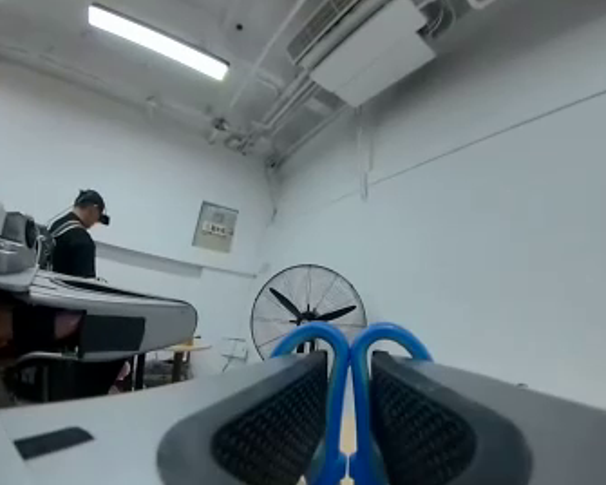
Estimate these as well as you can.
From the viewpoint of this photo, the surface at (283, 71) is 2.26 m away.
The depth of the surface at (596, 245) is 0.71 m.
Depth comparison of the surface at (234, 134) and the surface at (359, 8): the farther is the surface at (234, 134).
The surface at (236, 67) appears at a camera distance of 2.29 m.
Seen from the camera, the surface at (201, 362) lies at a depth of 2.86 m.
